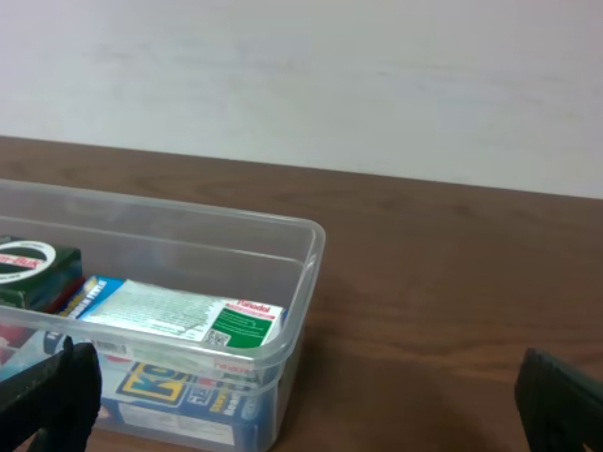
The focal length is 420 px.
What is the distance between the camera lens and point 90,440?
0.866 ft

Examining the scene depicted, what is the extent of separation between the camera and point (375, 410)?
0.284 metres

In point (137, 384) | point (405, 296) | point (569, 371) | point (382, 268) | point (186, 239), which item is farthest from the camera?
point (382, 268)

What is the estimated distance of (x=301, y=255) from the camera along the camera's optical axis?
0.303 metres

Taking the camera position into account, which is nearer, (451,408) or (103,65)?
(451,408)

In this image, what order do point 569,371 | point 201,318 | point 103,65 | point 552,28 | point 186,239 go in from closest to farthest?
point 569,371
point 201,318
point 186,239
point 552,28
point 103,65

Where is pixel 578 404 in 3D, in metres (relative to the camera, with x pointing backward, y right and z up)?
(-0.073, 0.049, -0.031)

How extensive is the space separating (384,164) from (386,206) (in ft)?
0.281

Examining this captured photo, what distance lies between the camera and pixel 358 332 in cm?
34.6

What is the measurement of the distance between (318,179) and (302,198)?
6.5 centimetres

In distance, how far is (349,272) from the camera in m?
0.416

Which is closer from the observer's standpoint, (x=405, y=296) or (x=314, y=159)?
(x=405, y=296)

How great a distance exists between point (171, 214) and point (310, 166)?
33.4cm

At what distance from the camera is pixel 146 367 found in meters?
0.242

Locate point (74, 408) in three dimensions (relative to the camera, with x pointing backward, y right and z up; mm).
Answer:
(-86, -46, -37)

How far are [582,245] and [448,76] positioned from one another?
252 millimetres

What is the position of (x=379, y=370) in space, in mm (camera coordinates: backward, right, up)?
(-313, 58, -108)

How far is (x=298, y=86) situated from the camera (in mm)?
564

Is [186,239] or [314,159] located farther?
[314,159]

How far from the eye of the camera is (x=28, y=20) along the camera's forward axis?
0.600 metres

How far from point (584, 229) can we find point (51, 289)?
0.548 meters

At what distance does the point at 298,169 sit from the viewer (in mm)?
631

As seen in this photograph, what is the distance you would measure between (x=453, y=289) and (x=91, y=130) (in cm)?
58.7
